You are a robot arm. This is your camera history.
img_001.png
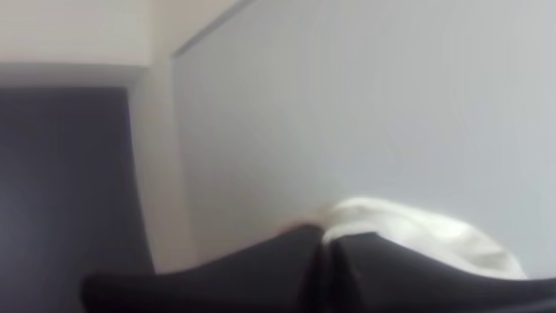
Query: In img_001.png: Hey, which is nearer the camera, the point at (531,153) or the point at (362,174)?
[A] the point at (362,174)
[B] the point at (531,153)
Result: B
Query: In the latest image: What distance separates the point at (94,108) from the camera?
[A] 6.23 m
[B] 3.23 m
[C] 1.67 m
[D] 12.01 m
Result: C
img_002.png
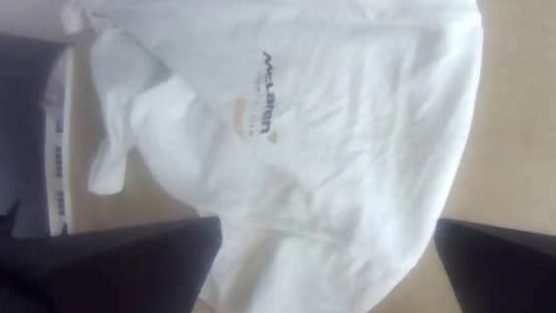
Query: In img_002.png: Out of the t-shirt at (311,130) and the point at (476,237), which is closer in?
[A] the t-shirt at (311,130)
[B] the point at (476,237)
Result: B
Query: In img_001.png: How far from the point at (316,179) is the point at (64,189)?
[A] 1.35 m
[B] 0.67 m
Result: A
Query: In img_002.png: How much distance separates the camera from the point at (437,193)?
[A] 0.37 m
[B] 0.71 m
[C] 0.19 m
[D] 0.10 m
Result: C
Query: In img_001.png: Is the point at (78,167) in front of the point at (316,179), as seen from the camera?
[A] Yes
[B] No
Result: B
